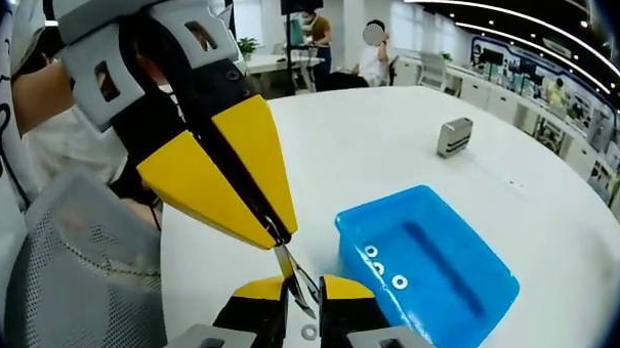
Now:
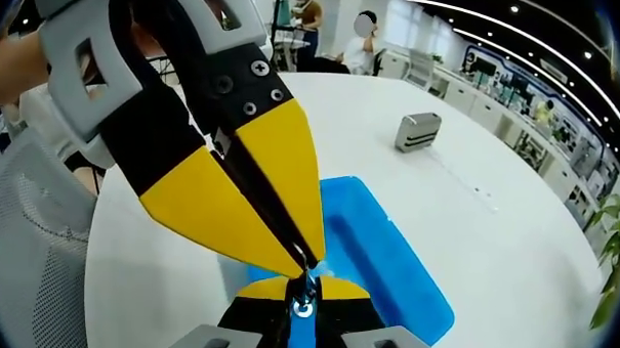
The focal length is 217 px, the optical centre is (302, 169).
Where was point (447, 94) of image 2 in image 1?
[462, 92]
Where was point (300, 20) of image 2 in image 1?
[311, 38]
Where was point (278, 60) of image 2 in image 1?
[295, 79]
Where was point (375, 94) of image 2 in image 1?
[406, 106]
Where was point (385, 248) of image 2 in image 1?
[458, 242]
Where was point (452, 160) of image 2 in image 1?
[486, 158]
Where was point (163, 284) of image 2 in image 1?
hidden
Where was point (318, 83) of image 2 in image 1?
[350, 100]
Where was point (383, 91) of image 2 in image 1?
[412, 101]
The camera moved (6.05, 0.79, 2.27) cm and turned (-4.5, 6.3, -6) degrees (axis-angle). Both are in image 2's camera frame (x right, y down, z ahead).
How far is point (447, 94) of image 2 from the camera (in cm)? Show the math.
Match in image 1: (462, 92)
Lens distortion: too large to triangulate
Depth: about 204.6 cm
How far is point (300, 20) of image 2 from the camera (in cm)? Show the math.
Match in image 1: (311, 38)
Lens distortion: too large to triangulate
Depth: about 197.6 cm
